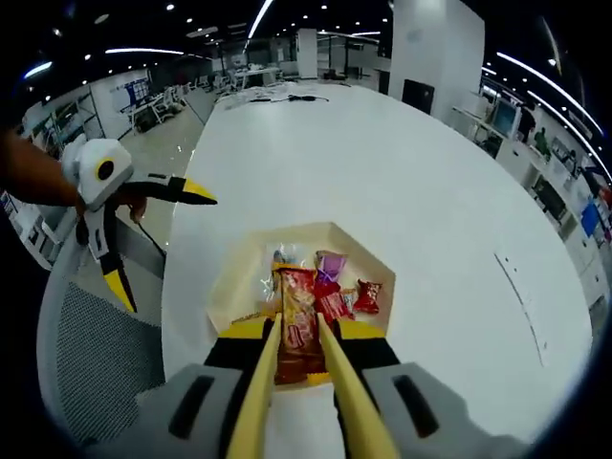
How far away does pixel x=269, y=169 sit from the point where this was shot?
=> 42.5 centimeters.
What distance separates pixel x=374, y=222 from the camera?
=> 31.7 centimeters.
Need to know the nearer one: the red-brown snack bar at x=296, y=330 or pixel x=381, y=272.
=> The red-brown snack bar at x=296, y=330.
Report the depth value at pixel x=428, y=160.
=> 47.0 centimeters.
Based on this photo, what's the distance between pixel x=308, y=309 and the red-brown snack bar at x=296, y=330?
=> 1.8 centimeters.
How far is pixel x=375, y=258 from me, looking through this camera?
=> 23.3 centimeters.
